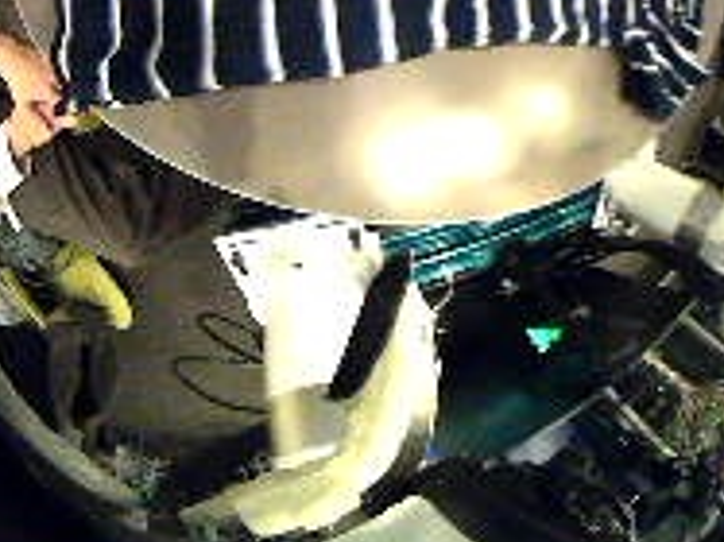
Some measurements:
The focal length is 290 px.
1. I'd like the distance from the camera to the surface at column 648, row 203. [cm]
about 27.4cm
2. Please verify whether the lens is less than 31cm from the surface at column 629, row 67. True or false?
true
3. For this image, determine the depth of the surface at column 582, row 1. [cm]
about 9.7cm
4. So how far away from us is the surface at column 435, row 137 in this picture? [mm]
about 160mm
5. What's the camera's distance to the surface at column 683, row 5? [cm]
about 8.8cm
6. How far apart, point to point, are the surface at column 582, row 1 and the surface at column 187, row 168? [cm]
about 27.7cm
